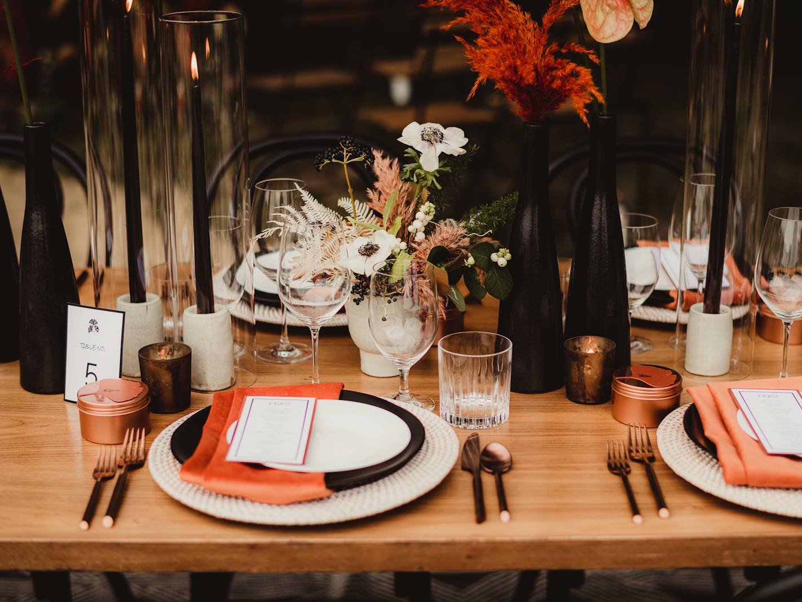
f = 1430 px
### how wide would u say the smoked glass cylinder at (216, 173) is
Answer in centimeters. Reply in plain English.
The width of the smoked glass cylinder at (216, 173) is 9 centimeters.

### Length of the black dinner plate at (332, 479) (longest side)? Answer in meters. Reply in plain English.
End to end, the black dinner plate at (332, 479) spans about 0.24 meters.

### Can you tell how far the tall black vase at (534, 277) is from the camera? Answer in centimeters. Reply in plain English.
Along the camera's viewing axis, the tall black vase at (534, 277) is 158 centimeters out.

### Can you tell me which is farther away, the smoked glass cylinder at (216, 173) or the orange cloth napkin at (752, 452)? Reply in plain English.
Given the smoked glass cylinder at (216, 173) and the orange cloth napkin at (752, 452), the farther one from the lens is the smoked glass cylinder.

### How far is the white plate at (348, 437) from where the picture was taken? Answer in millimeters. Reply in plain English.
The white plate at (348, 437) appears at a camera distance of 1429 millimeters.

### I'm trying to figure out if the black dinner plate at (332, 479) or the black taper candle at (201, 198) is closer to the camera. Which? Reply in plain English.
Between the black dinner plate at (332, 479) and the black taper candle at (201, 198), the one closer to the camera is the black dinner plate.

